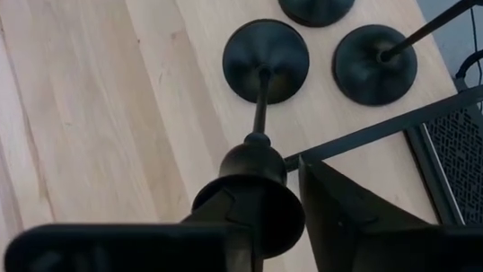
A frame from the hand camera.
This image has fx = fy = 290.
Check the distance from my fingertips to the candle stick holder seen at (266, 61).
13cm.
